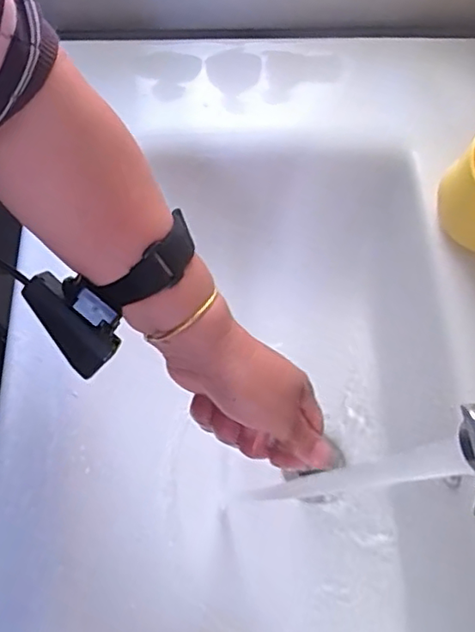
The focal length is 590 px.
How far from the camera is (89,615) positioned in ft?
1.557

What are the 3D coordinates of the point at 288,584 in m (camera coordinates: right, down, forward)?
(0.037, 0.226, 0.593)

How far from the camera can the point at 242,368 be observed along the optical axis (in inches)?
15.31

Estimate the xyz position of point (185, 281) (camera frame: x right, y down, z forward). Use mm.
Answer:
(-33, -23, 366)

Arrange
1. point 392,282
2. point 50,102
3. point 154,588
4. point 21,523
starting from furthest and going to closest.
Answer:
1. point 392,282
2. point 154,588
3. point 21,523
4. point 50,102

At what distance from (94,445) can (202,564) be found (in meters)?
0.155

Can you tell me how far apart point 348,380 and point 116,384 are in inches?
9.74

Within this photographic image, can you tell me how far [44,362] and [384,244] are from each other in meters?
0.331

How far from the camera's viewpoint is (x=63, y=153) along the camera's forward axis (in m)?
0.307

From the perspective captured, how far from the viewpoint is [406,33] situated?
0.611 metres

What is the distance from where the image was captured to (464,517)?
23.04 inches

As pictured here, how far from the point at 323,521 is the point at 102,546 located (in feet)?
0.705

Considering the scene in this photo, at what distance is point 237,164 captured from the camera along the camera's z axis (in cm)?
58.0

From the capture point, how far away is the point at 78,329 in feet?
1.192

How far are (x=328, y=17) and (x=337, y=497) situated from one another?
0.475 m

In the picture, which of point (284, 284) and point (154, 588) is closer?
point (154, 588)

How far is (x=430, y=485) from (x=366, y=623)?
0.126 meters

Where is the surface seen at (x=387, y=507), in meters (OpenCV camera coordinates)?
(0.129, 0.163, 0.613)

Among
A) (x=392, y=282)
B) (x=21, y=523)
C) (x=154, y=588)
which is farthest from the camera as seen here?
(x=392, y=282)

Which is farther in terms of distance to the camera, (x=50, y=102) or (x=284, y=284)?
(x=284, y=284)

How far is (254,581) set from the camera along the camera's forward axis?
1.934 ft

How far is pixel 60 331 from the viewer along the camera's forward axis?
0.365 m
